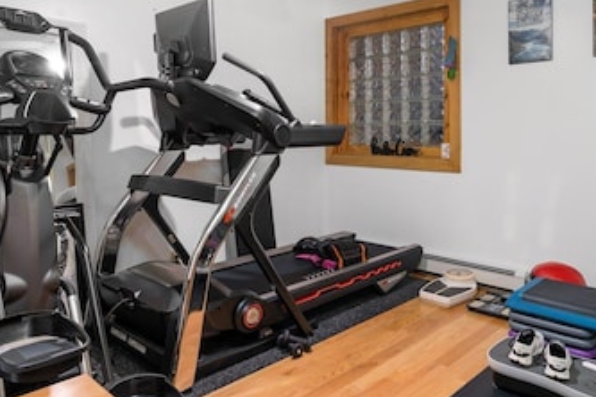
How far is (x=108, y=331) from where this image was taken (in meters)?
2.80

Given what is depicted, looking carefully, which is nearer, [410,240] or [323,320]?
[323,320]

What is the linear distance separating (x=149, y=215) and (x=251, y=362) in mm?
971

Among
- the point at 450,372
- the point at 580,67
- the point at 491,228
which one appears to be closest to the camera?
the point at 450,372

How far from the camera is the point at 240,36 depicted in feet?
12.5

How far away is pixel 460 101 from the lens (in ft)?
12.0

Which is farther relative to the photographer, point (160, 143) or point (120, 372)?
point (160, 143)

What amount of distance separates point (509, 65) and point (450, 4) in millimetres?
655

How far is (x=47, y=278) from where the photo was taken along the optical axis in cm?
193

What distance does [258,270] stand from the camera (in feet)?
10.7

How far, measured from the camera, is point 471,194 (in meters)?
3.66

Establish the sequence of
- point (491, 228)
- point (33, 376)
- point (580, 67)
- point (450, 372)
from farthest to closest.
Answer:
point (491, 228) > point (580, 67) > point (450, 372) > point (33, 376)

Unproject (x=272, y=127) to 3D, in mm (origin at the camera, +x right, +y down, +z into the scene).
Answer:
(-105, -319, 2285)

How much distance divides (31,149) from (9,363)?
79 cm

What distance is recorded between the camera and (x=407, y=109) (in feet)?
13.3

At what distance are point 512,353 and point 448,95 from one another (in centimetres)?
212

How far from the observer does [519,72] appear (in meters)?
3.30

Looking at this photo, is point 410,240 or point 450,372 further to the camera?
point 410,240

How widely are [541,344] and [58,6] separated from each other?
2.95 m

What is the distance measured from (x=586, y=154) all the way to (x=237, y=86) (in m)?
2.41

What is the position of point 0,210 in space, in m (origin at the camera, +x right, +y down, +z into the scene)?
(-1.01, 0.03, 1.87)

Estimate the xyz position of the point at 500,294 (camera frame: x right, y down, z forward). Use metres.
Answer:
(1.31, 0.61, 3.35)

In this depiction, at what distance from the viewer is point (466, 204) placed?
3.70m
